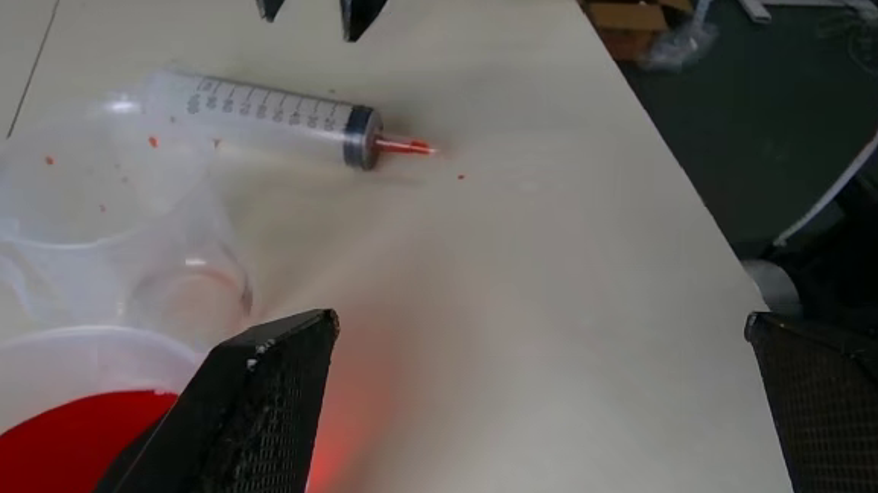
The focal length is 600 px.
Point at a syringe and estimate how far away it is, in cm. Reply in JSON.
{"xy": [346, 128], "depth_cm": 31.4}
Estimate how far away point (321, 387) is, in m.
0.091
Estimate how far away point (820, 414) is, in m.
0.079
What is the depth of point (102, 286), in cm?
20.9
